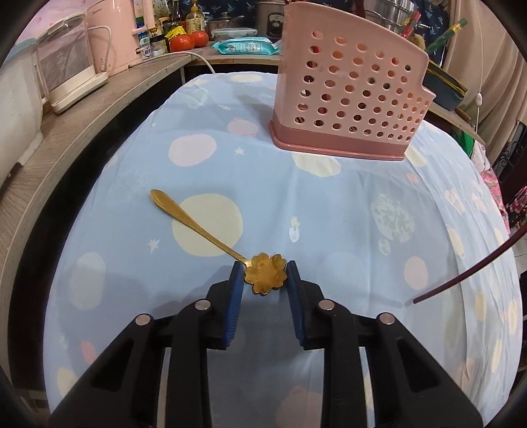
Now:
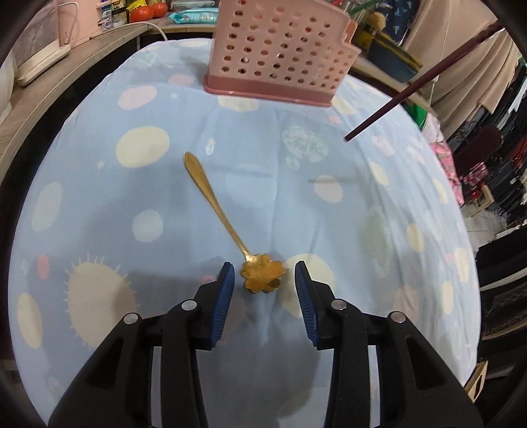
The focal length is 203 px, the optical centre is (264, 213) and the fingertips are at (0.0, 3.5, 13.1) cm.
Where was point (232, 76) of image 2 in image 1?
[307, 129]
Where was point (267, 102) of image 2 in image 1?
[346, 161]
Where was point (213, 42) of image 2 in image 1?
[282, 84]
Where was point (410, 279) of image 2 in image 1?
[472, 350]
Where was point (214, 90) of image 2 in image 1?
[285, 144]
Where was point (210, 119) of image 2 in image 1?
[290, 189]
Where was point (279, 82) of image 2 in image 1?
[358, 136]
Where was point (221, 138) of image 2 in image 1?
[305, 216]
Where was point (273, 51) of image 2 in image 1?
[354, 100]
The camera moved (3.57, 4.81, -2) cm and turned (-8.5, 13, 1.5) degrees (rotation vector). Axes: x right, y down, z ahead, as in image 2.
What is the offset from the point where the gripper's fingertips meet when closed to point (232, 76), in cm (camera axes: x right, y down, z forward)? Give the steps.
Same point in image 1: (307, 129)
Lens distortion: too large to triangulate
Depth ≈ 19.0 cm
Right of the camera ≈ -3.6 cm
Down from the camera ≈ -15.5 cm
Offset = (right, down, depth) - fingertips = (-3.6, -15.5, 19.0) - (0.0, 3.5, 13.1) = (-3.6, -19.0, 5.9) cm
Would closing now pinch that exact spot? no
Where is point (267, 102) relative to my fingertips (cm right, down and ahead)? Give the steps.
Same point in image 1: (346, 161)
Lens distortion: too large to triangulate
Depth ≈ 21.5 cm
Right of the camera ≈ 0.4 cm
Down from the camera ≈ -13.2 cm
Offset = (right, down, depth) - fingertips = (0.4, -13.2, 21.5) - (0.0, 3.5, 13.1) = (0.4, -16.7, 8.4) cm
Would closing now pinch that exact spot? no
